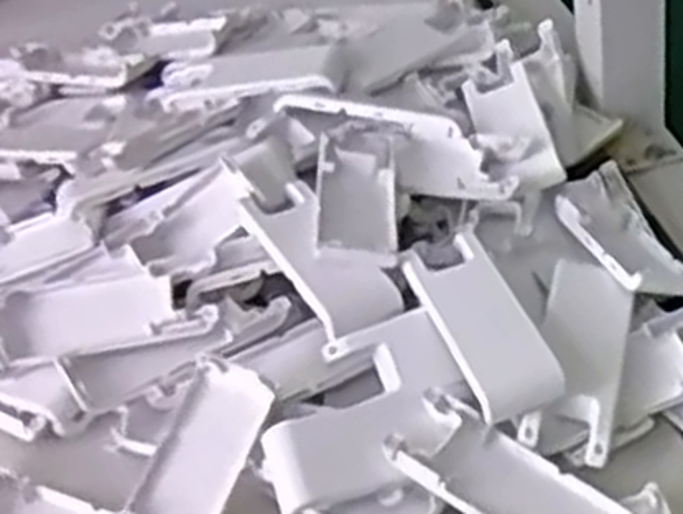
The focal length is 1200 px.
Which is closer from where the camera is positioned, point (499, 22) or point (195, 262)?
point (195, 262)

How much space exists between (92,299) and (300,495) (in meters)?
0.153

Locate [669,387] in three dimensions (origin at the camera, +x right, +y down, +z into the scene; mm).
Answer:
(143, 58, 522)

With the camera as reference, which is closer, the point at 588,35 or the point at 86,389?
the point at 86,389

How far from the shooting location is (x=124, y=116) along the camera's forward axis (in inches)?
28.09

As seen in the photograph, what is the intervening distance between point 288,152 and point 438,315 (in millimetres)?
141

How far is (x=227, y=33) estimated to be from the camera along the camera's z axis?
0.771 metres

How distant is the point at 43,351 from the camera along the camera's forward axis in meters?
0.579

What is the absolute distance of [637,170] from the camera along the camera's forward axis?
0.661 metres

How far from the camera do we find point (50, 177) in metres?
0.694

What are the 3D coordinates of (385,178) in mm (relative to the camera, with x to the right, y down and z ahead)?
(22, -39, 599)

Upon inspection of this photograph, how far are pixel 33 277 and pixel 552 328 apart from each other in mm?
264

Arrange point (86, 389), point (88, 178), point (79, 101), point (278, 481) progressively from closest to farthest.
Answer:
point (278, 481)
point (86, 389)
point (88, 178)
point (79, 101)

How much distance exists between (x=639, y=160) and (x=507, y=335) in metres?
0.194

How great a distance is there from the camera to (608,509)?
1.584 feet

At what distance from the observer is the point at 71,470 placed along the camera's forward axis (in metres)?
0.561

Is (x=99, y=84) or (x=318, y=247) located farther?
(x=99, y=84)

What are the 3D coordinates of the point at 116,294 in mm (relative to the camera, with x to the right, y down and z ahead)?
(-106, 17, 581)

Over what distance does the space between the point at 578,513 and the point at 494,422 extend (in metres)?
0.049

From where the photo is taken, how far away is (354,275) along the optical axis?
548 mm

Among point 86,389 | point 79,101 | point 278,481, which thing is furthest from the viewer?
point 79,101

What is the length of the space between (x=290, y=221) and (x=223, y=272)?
0.131 ft

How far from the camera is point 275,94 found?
0.657 meters
